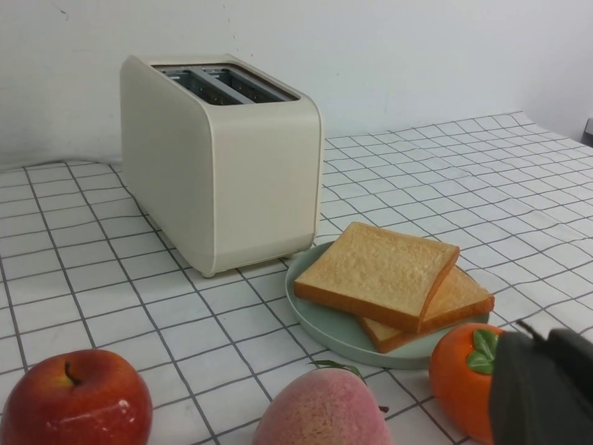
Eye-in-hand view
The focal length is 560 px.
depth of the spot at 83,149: 77.6 cm.
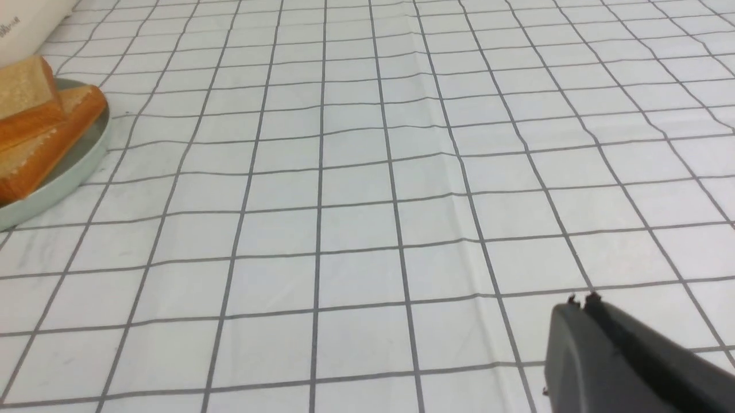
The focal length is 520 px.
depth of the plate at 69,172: 34.1 cm.
